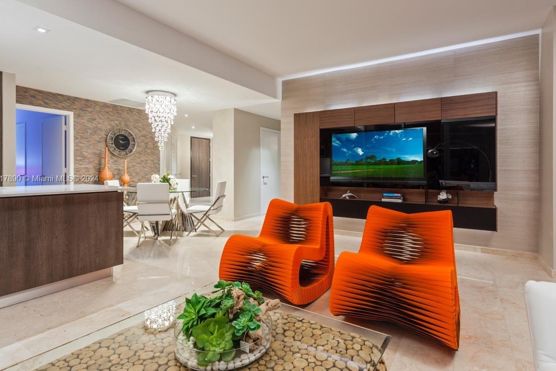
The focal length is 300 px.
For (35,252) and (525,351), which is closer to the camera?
(525,351)

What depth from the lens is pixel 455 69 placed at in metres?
3.98

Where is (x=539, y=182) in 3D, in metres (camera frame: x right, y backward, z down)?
(3.20, -3.49, -0.04)

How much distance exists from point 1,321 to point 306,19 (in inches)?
154

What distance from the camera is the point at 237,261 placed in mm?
2506

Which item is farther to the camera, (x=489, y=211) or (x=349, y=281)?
(x=489, y=211)

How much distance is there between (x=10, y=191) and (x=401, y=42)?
4.61 m

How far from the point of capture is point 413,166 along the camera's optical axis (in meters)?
4.17

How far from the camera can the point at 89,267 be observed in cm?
299

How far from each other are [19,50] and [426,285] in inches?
186

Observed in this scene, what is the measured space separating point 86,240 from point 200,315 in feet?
7.50

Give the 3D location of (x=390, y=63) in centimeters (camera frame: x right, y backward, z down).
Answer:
(174, -446, -189)

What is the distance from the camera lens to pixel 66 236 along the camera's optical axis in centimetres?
284

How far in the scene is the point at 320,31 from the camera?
3.62 metres

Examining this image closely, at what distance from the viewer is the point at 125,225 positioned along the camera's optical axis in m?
5.13

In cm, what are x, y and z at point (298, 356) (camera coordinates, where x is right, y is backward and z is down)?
(9, -122, 70)

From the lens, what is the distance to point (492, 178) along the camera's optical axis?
3.63 meters

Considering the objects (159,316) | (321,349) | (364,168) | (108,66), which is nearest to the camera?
(321,349)

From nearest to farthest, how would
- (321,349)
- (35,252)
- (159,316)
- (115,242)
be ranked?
(321,349)
(159,316)
(35,252)
(115,242)

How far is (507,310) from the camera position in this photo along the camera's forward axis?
2.30 m

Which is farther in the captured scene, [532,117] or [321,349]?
[532,117]

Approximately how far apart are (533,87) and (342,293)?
3.64 metres

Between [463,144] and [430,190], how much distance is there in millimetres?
824
